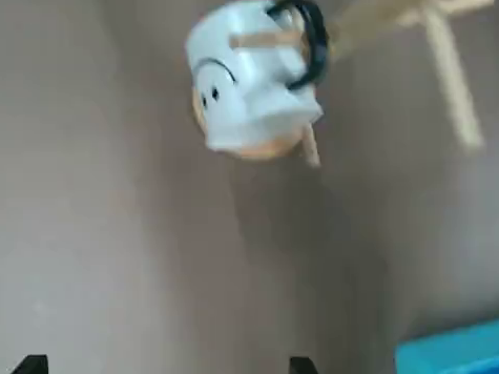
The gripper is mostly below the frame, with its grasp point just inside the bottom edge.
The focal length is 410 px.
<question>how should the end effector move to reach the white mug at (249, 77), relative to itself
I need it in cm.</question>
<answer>It needs 4.5 centimetres right, 14.0 centimetres up and 14.9 centimetres forward.</answer>
